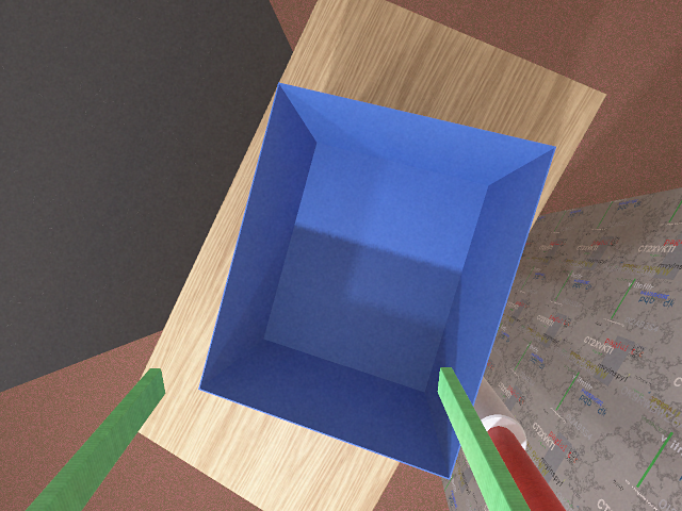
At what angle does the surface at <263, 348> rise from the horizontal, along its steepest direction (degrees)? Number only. 90
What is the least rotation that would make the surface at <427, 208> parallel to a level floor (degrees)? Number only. 0
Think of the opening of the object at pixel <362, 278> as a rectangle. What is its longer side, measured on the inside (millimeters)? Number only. 383
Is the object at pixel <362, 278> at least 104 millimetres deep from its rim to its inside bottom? yes
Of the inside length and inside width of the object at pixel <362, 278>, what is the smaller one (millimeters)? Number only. 314
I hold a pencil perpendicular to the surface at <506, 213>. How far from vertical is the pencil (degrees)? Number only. 90
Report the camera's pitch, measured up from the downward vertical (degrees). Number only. 8
